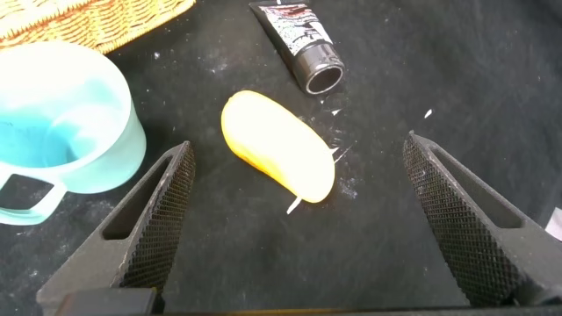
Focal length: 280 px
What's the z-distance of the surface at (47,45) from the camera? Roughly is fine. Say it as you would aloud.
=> sixteen centimetres
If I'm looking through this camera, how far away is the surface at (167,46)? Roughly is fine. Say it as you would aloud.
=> twenty-nine centimetres
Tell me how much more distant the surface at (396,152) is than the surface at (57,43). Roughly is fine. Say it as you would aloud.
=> sixteen centimetres
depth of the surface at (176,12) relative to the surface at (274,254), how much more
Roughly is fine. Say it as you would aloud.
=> four centimetres
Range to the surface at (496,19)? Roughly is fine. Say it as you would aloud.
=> forty-five centimetres
